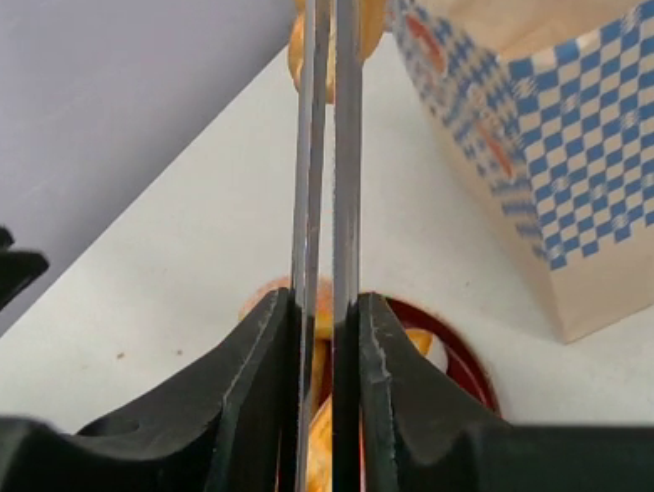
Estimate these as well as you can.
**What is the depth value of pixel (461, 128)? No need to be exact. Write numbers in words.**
five hundred five millimetres

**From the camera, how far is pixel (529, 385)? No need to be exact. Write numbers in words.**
five hundred eight millimetres

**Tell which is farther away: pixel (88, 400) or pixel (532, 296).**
pixel (88, 400)

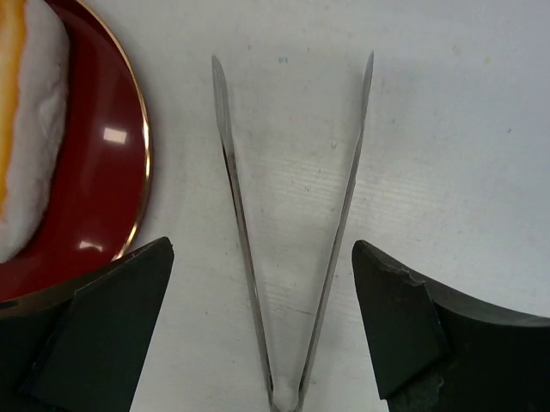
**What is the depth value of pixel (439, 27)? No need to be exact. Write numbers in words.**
two hundred forty-six millimetres

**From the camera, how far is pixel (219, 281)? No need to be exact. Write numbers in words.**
two hundred sixty-four millimetres

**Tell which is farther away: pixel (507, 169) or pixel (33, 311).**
pixel (507, 169)

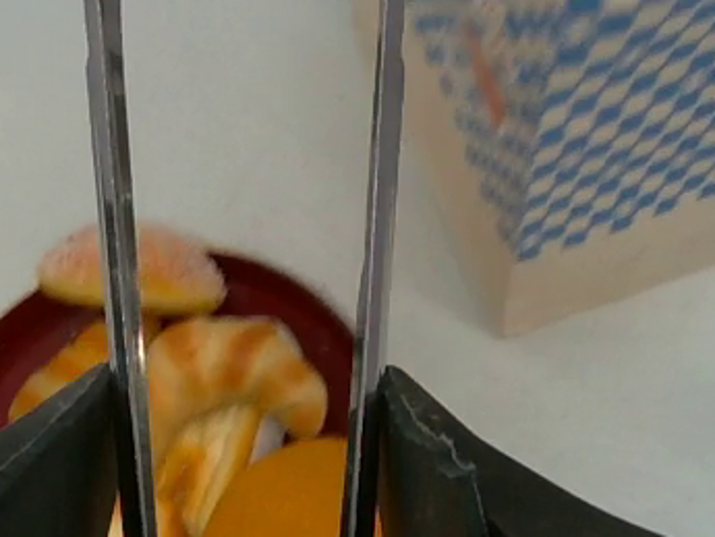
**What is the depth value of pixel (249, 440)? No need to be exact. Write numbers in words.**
four hundred thirty-six millimetres

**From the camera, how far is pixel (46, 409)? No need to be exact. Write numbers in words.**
one hundred fourteen millimetres

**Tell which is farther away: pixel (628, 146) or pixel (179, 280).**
pixel (179, 280)

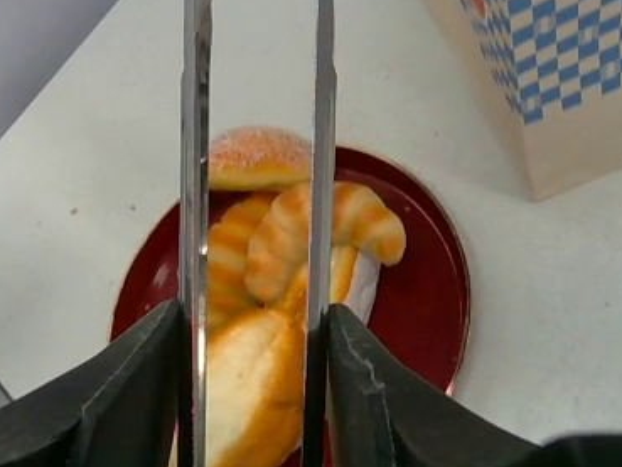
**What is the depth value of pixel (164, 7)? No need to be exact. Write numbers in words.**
seven hundred seventy millimetres

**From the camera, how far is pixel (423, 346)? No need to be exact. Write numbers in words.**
four hundred seventy-three millimetres

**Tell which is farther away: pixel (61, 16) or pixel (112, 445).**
pixel (61, 16)

